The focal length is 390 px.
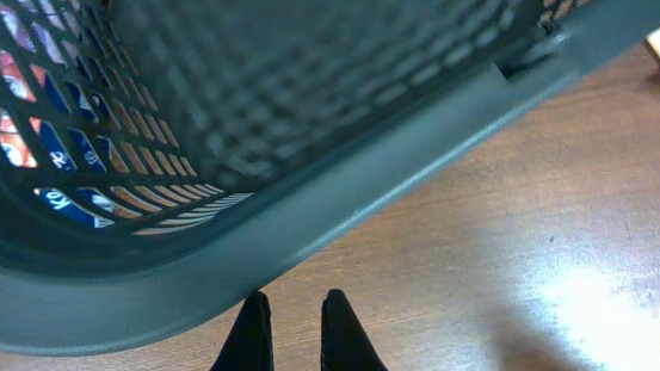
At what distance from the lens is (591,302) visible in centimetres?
38.1

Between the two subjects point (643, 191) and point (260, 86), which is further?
point (643, 191)

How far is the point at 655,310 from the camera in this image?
385mm

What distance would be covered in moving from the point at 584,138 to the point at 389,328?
0.27m

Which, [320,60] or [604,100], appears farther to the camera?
[604,100]

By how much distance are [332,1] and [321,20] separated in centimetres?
2.1

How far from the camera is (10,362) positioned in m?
0.34

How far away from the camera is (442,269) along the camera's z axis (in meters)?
0.37

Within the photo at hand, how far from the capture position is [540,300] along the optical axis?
0.38 m

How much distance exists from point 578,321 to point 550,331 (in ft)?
0.10

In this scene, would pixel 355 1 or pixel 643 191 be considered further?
pixel 643 191

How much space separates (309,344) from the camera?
1.173 feet

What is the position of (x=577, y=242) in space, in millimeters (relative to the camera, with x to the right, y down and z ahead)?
(240, 56, 385)

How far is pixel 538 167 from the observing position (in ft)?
1.28

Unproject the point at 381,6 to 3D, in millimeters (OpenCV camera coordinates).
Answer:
(48, -171, 366)

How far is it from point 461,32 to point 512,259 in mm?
224

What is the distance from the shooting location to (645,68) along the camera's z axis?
1.336 ft

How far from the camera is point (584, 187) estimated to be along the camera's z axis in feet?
1.28

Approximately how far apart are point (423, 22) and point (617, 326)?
0.35m

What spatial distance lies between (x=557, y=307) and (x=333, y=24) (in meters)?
0.34

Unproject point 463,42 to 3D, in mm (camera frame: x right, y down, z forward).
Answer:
(129, -138, 375)
